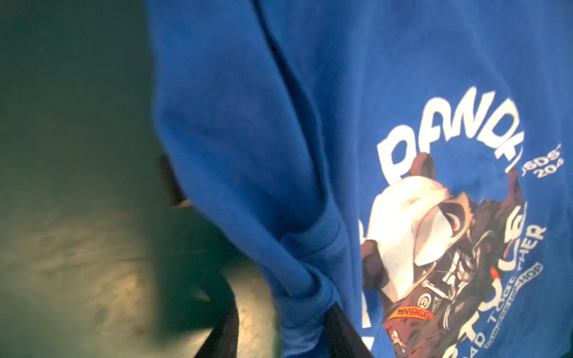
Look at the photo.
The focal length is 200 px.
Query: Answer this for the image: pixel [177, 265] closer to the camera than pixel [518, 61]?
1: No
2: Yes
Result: 2: Yes
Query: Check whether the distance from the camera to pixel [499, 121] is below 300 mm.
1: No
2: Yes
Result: 2: Yes
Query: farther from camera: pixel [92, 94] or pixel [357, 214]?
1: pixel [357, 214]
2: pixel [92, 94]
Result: 1: pixel [357, 214]
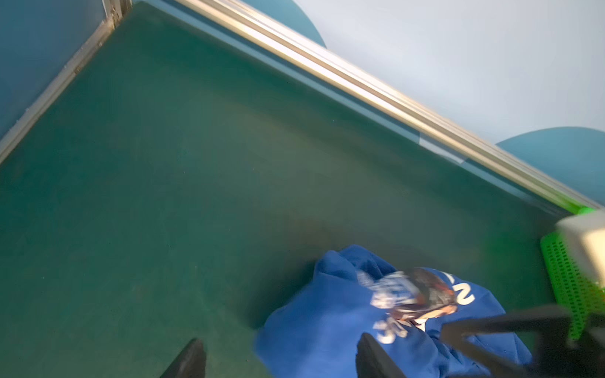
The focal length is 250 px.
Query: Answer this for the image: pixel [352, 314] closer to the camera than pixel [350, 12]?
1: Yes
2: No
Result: 1: Yes
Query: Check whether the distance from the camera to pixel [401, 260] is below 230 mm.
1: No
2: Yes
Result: 1: No
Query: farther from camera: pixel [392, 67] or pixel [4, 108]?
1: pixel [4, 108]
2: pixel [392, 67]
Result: 2: pixel [392, 67]
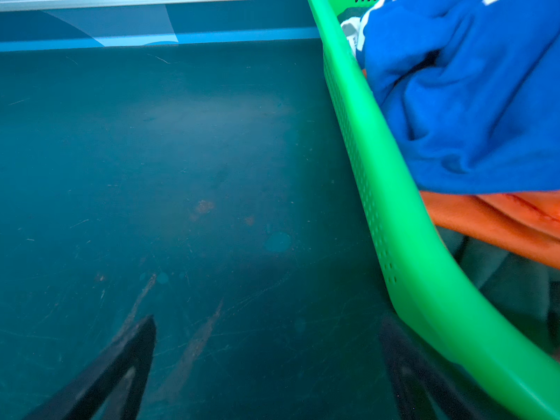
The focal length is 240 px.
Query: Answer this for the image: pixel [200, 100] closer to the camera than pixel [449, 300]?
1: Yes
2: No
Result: 2: No
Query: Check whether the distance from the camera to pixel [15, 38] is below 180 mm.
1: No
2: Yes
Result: 1: No
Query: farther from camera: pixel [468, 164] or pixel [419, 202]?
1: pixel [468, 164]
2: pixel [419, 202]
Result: 1: pixel [468, 164]
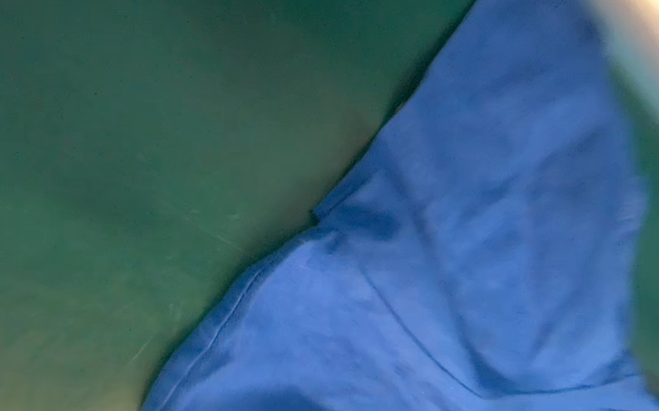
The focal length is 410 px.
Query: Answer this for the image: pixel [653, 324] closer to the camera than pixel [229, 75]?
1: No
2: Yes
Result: 1: No
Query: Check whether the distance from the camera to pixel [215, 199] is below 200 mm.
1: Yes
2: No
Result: 1: Yes
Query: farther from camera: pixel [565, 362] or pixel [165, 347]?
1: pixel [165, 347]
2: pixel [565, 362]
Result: 2: pixel [565, 362]
